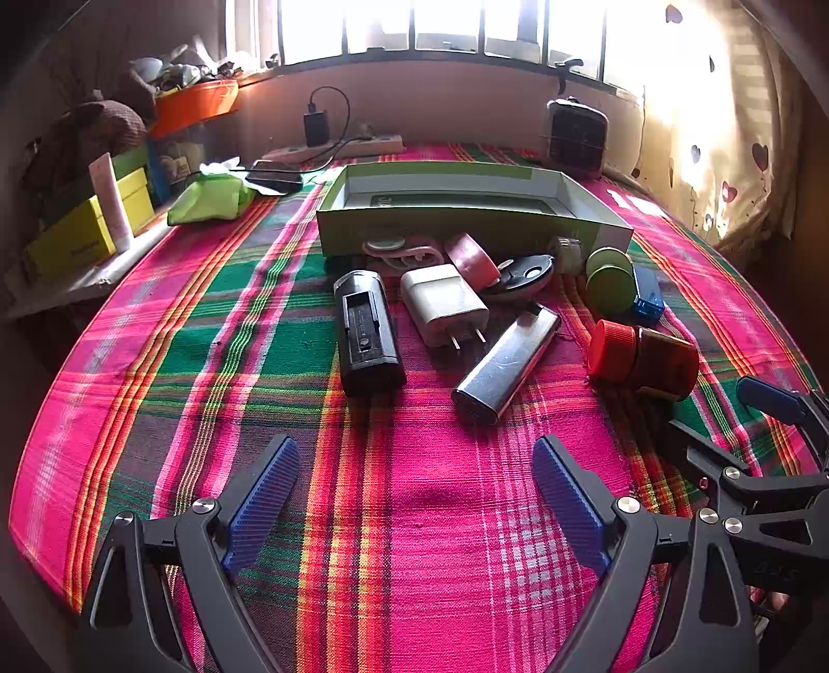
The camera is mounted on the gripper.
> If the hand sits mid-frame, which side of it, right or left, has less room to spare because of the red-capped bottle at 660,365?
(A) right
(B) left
A
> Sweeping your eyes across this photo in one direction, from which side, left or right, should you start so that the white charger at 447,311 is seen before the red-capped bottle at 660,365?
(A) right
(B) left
B
